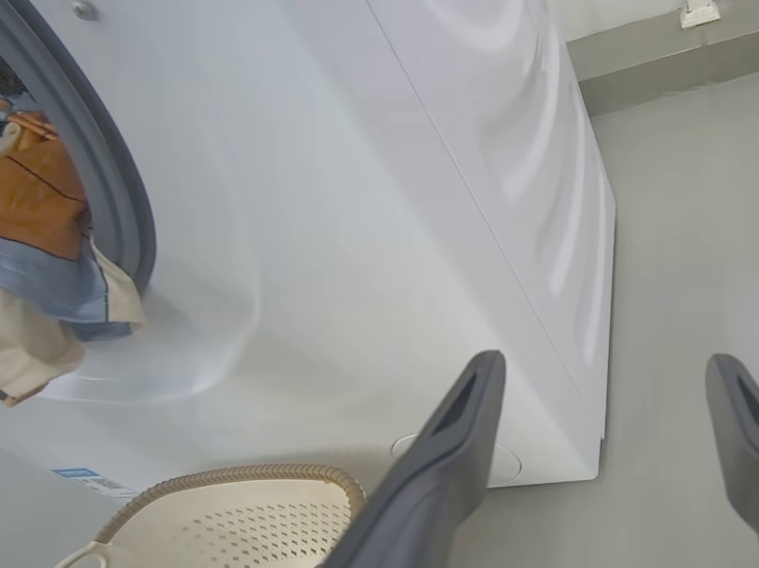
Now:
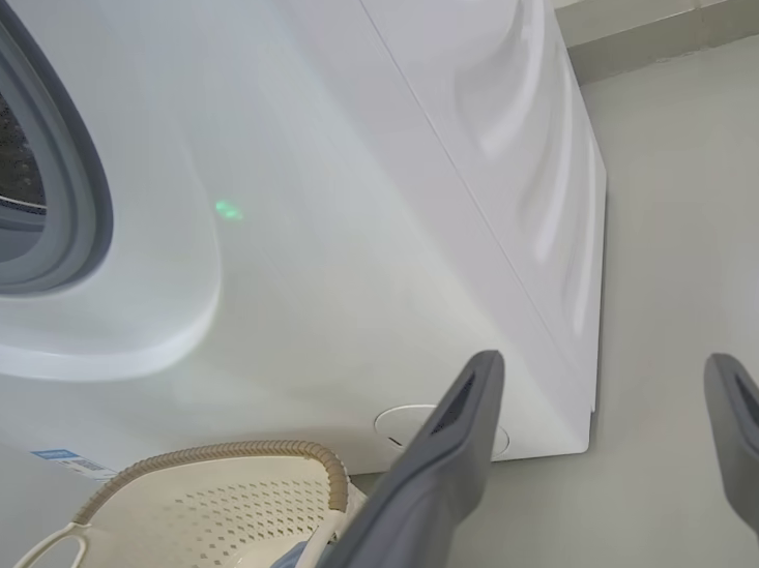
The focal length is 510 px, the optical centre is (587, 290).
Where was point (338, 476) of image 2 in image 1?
[357, 500]
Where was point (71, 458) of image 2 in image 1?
[91, 477]
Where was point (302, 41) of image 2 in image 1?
[351, 102]
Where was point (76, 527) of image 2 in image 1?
[97, 545]
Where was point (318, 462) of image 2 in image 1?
[338, 487]
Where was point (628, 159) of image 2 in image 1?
[636, 190]
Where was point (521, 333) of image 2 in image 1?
[536, 364]
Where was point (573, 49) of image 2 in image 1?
[584, 82]
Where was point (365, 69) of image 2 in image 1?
[402, 123]
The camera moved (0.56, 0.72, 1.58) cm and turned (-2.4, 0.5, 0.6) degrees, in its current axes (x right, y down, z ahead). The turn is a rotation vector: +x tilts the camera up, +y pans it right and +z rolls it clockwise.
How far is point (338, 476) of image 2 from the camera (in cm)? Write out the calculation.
In image 1: (357, 500)
Lens distortion: small
Without the rotation = (357, 500) rotated by (2.4, -0.5, -0.6) degrees = (357, 479)
Disparity in x = 357 - 338 = 19 px
Pixels from centre = 357 - 587 = -230 px
Depth = (focal length · move right - pixels from centre · move ahead) / disparity = (510 · 0.56 - (-230) · 1.58) / 19 = (285.6 - (-363.4)) / 19 = 649 / 19 = 34.2 cm
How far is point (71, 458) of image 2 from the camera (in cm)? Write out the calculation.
In image 1: (91, 477)
Lens distortion: too large to triangulate
Estimated depth ≈ 46.3 cm
